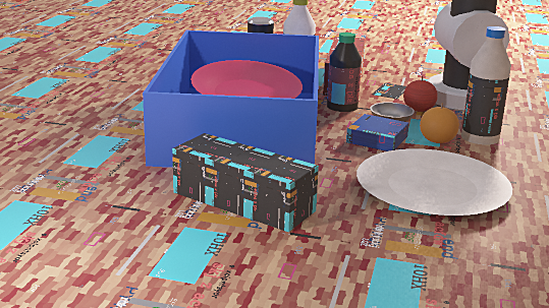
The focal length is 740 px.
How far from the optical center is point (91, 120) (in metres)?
1.31

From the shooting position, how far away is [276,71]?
1356mm

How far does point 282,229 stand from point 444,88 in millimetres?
592

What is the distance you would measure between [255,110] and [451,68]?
500 mm

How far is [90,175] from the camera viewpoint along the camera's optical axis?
1109 mm

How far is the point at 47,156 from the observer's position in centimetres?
116.9

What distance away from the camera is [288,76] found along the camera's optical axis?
4.388 ft

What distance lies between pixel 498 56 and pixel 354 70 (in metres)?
0.27

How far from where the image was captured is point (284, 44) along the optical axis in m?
1.44

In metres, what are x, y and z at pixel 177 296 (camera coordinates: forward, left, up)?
(0.832, 0.108, -0.160)

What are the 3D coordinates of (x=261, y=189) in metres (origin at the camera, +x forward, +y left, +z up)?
(0.971, 0.017, -0.047)

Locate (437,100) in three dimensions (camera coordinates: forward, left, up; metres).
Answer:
(1.428, -0.314, 0.104)

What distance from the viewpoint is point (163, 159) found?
1138 mm

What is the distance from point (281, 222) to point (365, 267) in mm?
133

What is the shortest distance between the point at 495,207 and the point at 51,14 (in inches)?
56.94

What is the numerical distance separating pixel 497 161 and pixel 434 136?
108 mm

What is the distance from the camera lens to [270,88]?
1324 mm

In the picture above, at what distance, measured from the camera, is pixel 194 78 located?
4.221 feet
